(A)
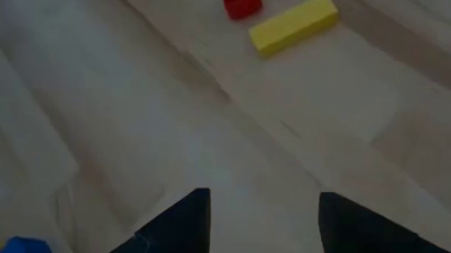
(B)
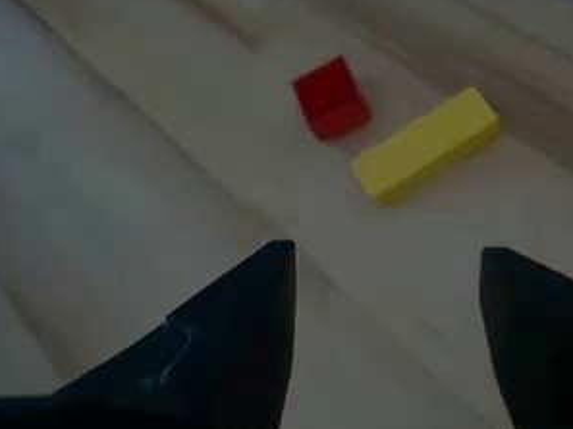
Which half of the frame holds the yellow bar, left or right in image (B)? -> Right
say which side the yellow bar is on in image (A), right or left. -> Right
